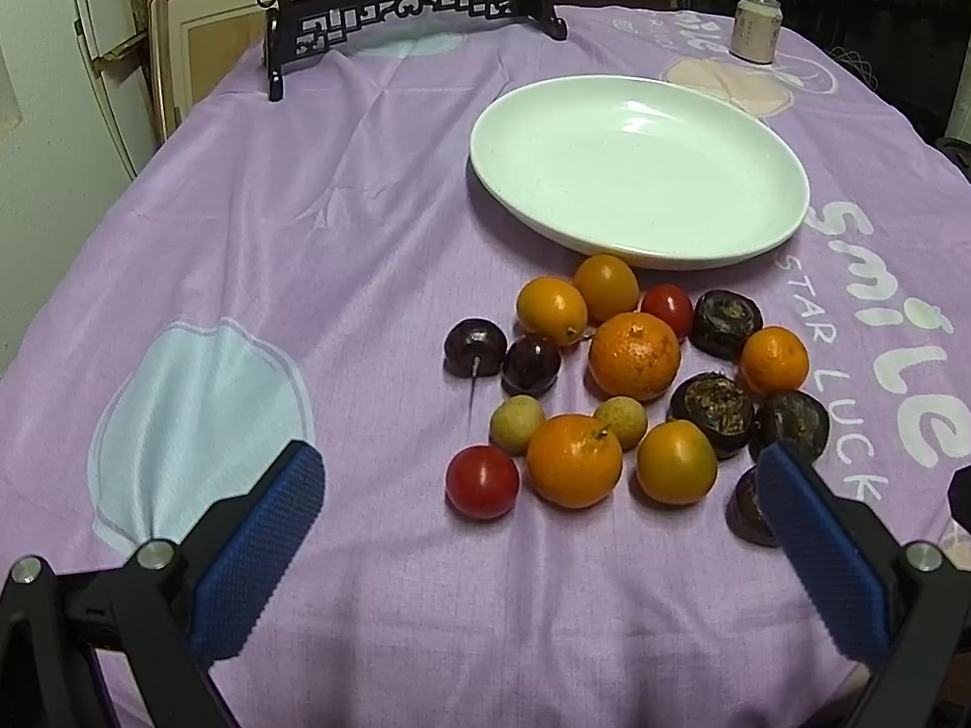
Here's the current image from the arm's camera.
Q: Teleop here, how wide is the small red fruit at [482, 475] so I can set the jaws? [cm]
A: Approximately 3.0 centimetres.
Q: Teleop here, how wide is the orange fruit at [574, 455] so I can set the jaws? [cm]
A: Approximately 3.9 centimetres.
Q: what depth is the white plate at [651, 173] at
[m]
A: Approximately 0.404 metres.
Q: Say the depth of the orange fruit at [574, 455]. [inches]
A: Approximately 8.1 inches.
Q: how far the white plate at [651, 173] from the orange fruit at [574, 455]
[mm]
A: Approximately 264 millimetres.
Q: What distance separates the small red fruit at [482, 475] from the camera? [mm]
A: Approximately 203 millimetres.
